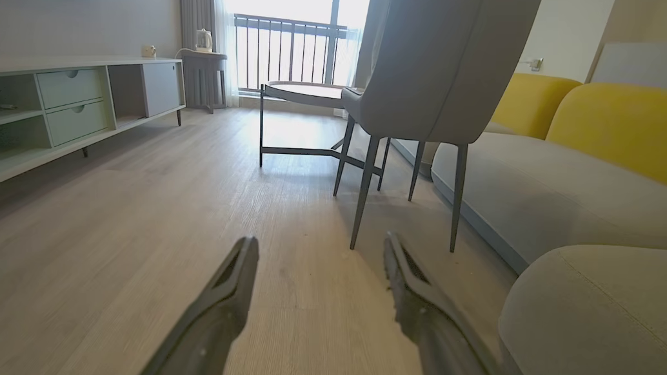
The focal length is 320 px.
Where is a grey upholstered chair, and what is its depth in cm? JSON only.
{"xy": [434, 59], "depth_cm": 87.2}
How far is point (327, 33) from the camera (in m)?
3.687
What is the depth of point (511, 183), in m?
1.117
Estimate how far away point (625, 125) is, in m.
1.337
